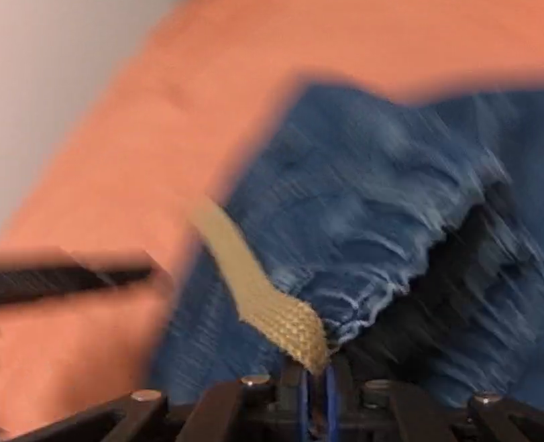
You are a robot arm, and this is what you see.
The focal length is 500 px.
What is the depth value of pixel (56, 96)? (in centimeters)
Around 132.3cm
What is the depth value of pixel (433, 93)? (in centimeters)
Around 31.3cm
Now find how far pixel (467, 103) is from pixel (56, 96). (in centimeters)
Around 131.4cm
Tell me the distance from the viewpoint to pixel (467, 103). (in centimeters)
Around 28.4cm
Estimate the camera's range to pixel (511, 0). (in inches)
Around 13.2in
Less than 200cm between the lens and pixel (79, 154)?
Yes
